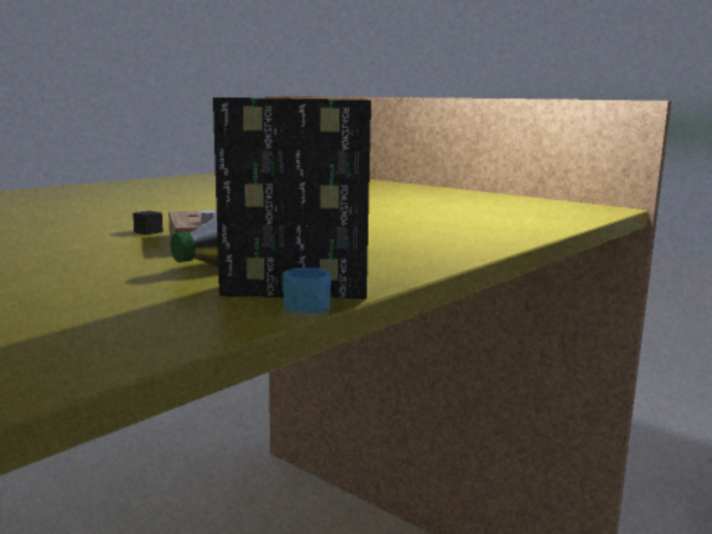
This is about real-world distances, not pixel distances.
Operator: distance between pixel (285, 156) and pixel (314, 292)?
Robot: 12.2 centimeters
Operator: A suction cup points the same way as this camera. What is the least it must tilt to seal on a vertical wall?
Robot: 14 deg
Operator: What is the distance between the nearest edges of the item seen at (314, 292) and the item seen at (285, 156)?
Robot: 0.5 centimeters
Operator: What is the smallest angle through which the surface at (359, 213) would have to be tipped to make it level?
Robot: 90 deg
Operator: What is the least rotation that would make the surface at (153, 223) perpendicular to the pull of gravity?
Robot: 90 deg
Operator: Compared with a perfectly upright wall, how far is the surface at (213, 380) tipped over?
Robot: 0 deg
